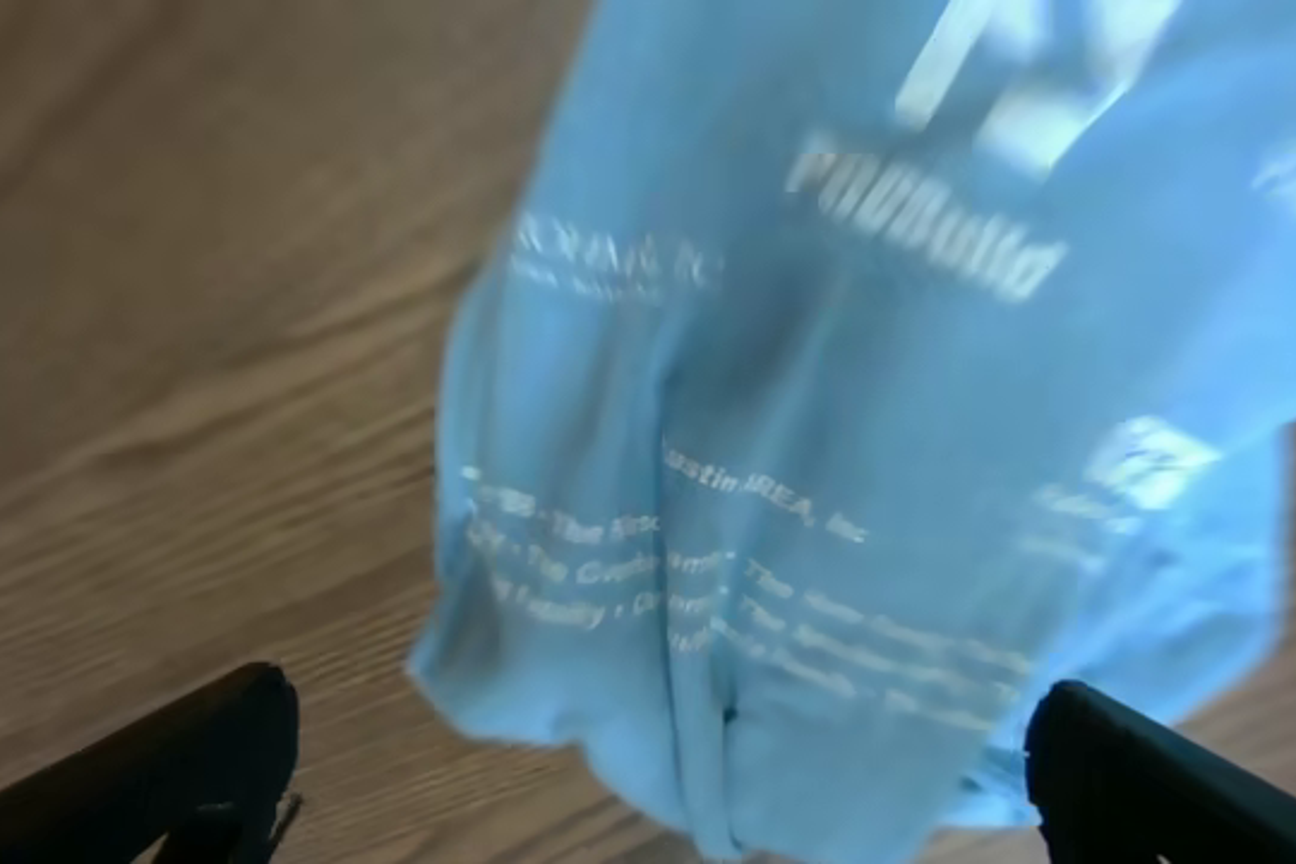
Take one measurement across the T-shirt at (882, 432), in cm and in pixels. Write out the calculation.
True size ≈ 21.8 cm
Edges: (438, 432), (1292, 432)
Size in the image = 1292 - 438 = 854 px
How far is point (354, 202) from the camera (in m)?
0.206
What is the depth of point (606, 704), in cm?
17.7
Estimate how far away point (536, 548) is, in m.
0.170
